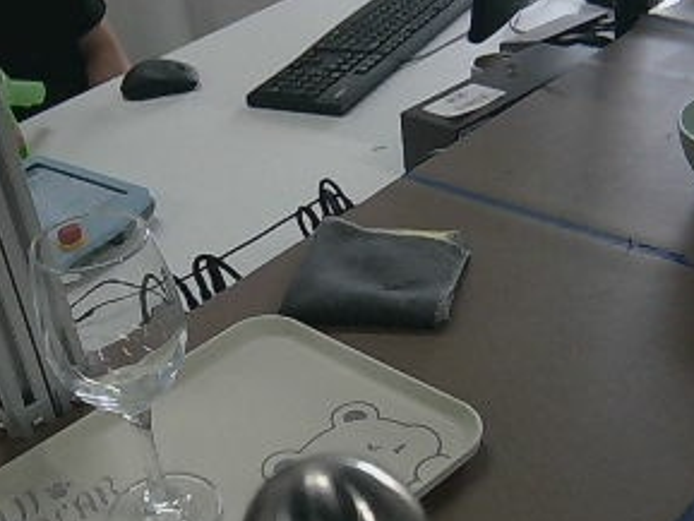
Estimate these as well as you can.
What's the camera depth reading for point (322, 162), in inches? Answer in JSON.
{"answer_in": 50.5}
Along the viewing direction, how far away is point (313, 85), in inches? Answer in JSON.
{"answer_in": 56.7}
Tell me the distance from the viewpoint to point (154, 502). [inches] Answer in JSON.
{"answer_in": 25.8}
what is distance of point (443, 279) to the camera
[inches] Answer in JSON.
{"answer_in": 32.9}
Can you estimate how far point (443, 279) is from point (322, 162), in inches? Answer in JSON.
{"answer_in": 18.7}
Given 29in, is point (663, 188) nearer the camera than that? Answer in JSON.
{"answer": false}
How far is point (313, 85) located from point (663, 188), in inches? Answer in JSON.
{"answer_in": 24.0}
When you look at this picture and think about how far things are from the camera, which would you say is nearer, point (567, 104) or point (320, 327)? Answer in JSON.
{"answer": "point (320, 327)"}
